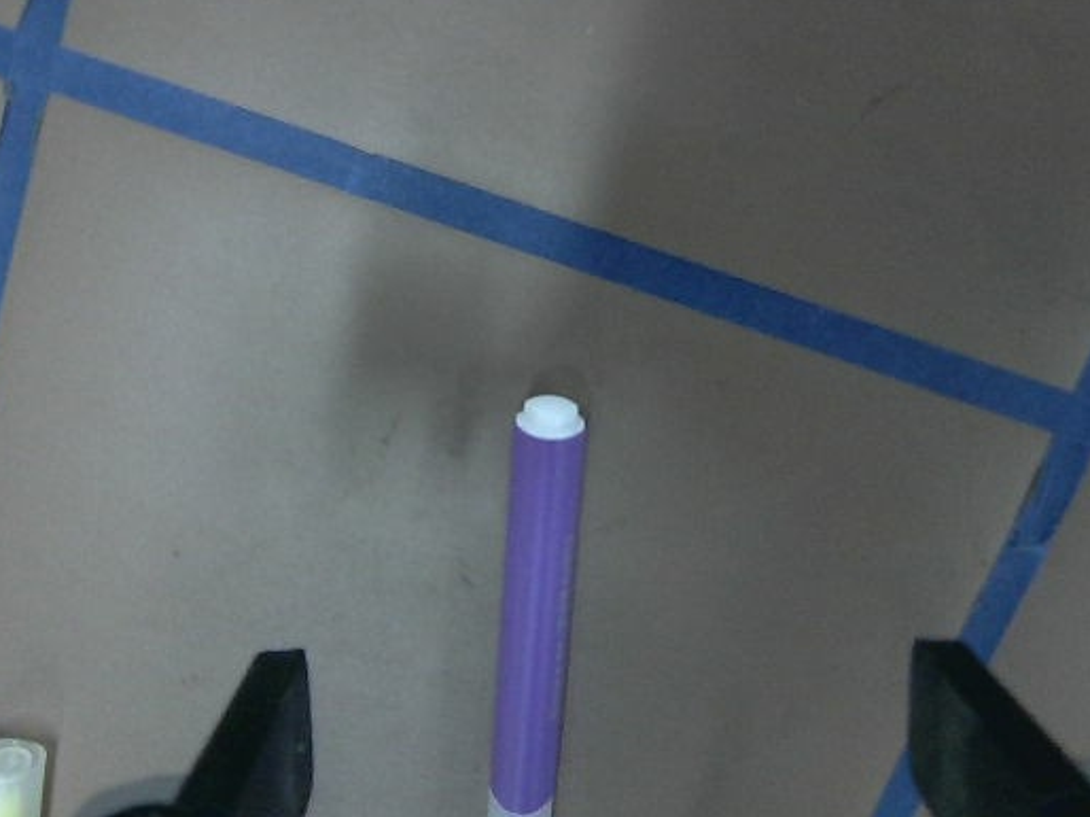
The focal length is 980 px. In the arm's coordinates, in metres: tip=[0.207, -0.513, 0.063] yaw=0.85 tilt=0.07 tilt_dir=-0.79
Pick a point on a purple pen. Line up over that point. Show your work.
Purple pen: at (548, 438)
Spot straight below the gripper: (585, 518)
Gap right in the image ≈ -0.008 m
Gap up in the image ≈ 0.021 m
Image right, in the arm's axes = (cos(yaw), sin(yaw)) = (cos(0.85), sin(0.85)) = (0.660, 0.751)
Image up, in the arm's axes = (-sin(yaw), cos(yaw)) = (-0.751, 0.660)
Move = gap right × image right + gap up × image up = -0.008 × (0.660, 0.751) + 0.021 × (-0.751, 0.660) = (-0.021, 0.008) m
Target = tip + move = (0.207, -0.513) + (-0.021, 0.008) = (0.186, -0.505) m
Length of the move = √((-0.021)² + 0.008²) = 0.022 m
Lined up before the move (within 0.02 m)? 0.022 ≥ 0.02, so no
